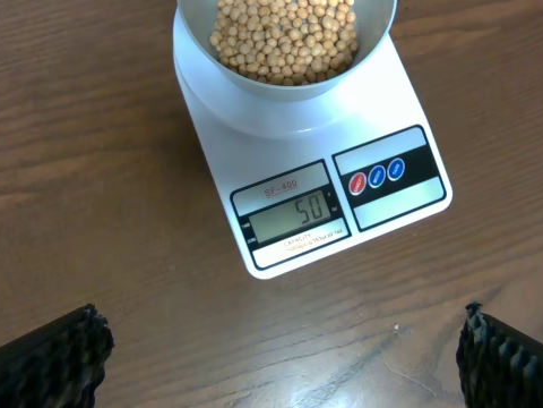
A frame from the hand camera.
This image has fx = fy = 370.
Determine the left-right offset of the scale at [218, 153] from the fingertips. [mm] Reply in plain English. -> To line the gripper up with the scale, it needs to move 45 mm left.
Determine the axial distance between the fingertips and the scale. [mm] Reply in plain English. -> The forward distance from the fingertips along the gripper's axis to the scale is 164 mm.
